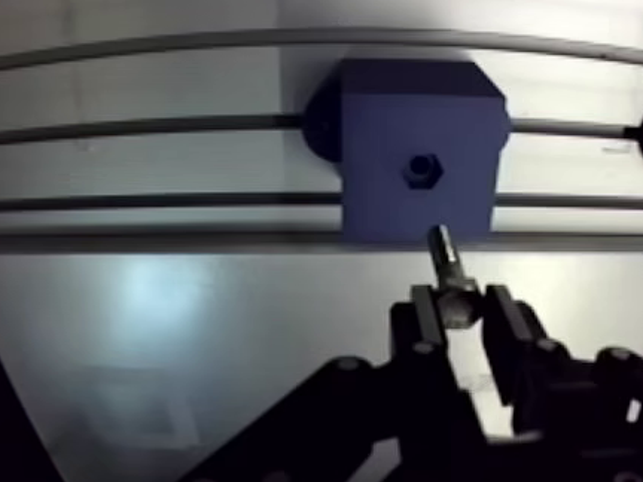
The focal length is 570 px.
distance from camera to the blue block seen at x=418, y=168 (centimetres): 27.0
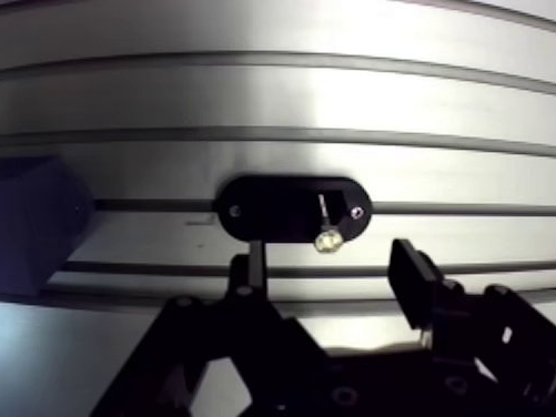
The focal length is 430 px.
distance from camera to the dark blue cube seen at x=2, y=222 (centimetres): 21.3
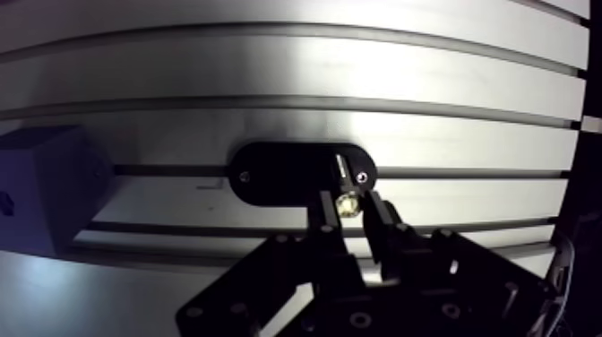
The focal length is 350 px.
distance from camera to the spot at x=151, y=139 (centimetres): 23.4
